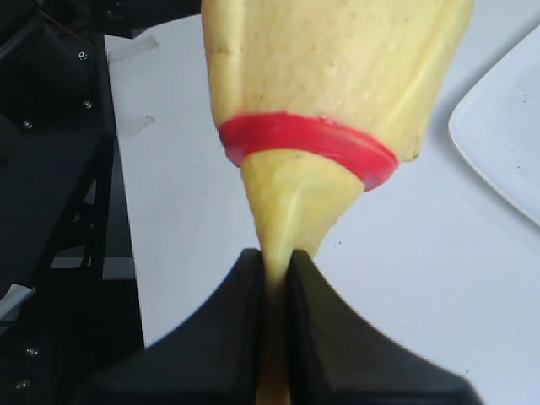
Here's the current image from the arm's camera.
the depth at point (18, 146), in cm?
46.5 centimetres.
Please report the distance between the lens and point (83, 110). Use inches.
It's about 18.0 inches away.
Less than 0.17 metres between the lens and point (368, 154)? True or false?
true
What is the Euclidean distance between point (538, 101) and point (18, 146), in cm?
Looks like 53.6 centimetres.
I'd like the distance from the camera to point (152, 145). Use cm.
That's 44.8 centimetres.
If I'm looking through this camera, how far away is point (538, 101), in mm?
The depth is 395 millimetres.
